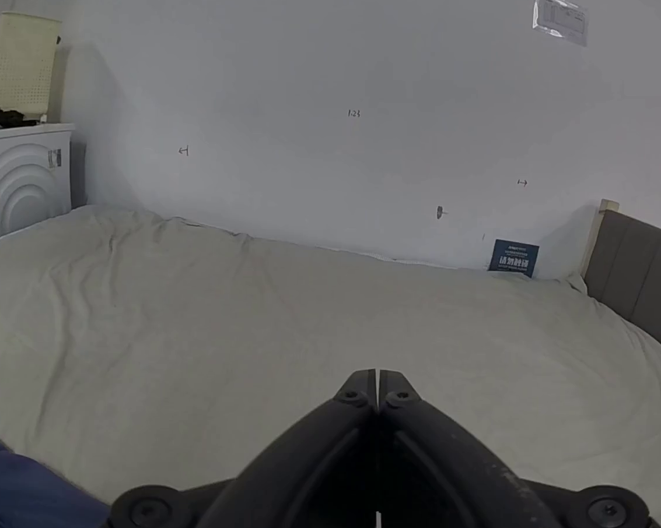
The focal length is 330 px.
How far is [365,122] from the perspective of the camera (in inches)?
39.86

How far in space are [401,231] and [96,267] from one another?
93.8cm

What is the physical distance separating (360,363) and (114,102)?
145.4 cm

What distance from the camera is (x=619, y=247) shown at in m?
0.75

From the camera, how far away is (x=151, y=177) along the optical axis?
48.55 inches

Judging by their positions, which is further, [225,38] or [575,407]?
[225,38]

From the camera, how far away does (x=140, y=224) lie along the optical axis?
106.3 centimetres

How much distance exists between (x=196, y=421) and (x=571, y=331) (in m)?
0.81

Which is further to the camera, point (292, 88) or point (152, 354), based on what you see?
point (292, 88)

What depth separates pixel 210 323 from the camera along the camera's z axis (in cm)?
61.8

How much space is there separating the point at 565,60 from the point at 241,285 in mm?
1252

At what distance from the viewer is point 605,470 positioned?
302mm

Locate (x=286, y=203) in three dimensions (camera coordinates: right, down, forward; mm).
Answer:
(-157, -212, 1157)

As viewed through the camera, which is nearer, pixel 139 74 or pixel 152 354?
pixel 152 354

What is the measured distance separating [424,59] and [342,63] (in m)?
0.27

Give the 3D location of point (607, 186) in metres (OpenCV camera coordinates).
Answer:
(1.013, -0.268, 0.906)

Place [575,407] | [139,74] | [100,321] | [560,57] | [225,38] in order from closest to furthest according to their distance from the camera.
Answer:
[575,407], [100,321], [560,57], [225,38], [139,74]

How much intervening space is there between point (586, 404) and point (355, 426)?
594mm

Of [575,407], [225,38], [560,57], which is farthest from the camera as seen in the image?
[225,38]

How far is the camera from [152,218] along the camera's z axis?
44.39 inches

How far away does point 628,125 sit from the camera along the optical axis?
2.636 feet

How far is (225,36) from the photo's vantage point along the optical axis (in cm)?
98.9

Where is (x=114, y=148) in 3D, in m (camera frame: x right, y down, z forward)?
(-0.982, -0.471, 1.230)
